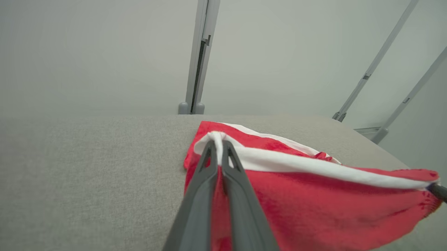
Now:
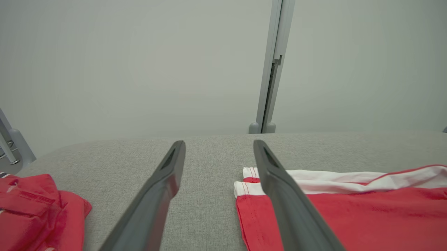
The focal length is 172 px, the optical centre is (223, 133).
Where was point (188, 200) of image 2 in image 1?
[87, 186]
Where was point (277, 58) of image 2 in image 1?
[206, 37]
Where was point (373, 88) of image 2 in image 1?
[287, 77]
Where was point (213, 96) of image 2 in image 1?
[136, 70]
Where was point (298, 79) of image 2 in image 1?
[225, 62]
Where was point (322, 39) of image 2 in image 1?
[248, 26]
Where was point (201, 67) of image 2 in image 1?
[120, 35]
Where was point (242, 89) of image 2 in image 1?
[170, 66]
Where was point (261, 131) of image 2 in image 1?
[191, 110]
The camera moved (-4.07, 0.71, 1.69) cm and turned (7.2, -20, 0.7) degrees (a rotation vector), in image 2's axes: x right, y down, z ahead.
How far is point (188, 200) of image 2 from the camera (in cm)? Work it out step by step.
Match in image 1: (87, 186)
Lens distortion: too large to triangulate
Estimated depth ≈ 21.7 cm
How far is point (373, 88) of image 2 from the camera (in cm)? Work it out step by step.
Match in image 1: (287, 77)
Lens distortion: small
Without the rotation = (287, 77) rotated by (-7.2, 20, -0.7) degrees = (364, 89)
Shift in x = 364 - 373 = -9 px, too small to triangulate
Estimated depth ≈ 68.5 cm
